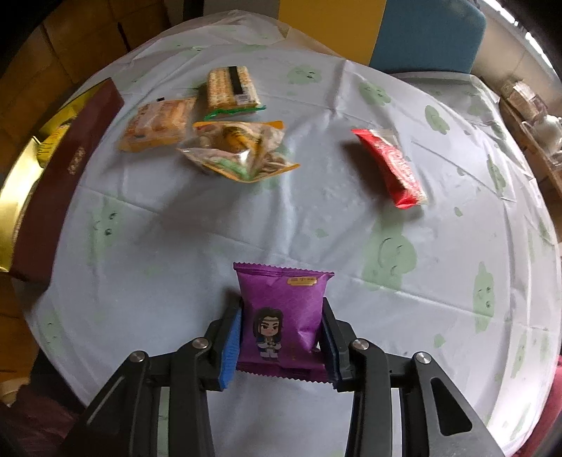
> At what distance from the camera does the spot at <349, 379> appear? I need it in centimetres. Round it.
6
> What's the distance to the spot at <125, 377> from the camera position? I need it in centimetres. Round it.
5
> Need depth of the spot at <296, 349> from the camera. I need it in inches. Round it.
3
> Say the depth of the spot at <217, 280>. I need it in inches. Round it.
5
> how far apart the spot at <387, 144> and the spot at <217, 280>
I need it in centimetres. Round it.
18
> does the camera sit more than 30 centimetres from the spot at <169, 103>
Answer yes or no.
no
